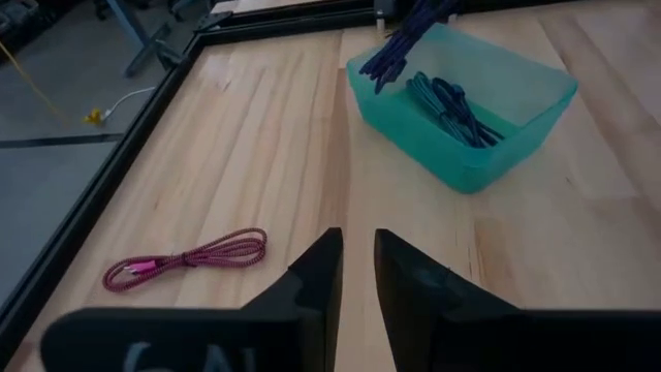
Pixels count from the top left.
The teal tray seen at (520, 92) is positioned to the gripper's right.
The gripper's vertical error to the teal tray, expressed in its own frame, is 3 cm up.
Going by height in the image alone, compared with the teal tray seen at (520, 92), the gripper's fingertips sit lower.
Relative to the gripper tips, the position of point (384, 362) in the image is lower.
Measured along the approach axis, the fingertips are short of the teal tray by 25 cm.
